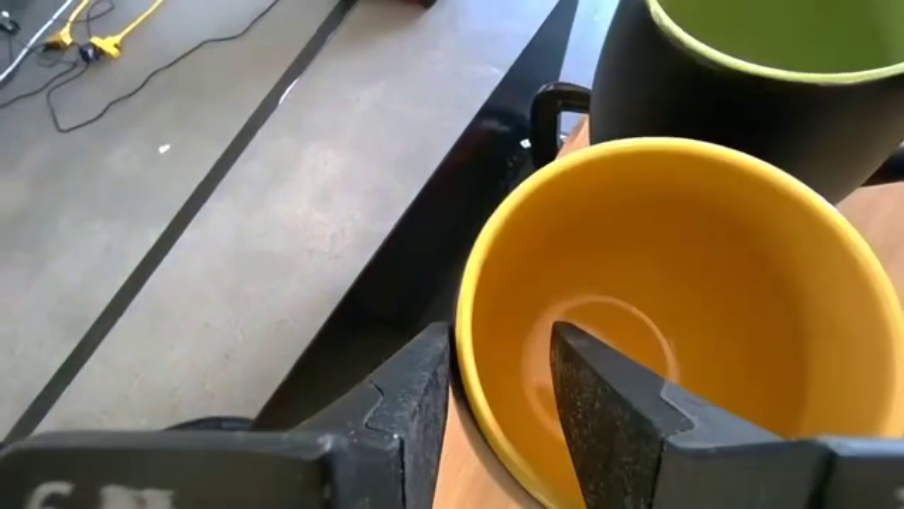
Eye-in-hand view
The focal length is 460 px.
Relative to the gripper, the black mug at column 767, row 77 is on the right.
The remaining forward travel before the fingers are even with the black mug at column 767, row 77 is 3.4cm.
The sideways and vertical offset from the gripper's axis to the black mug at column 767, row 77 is 7.3cm to the right and 6.0cm up.
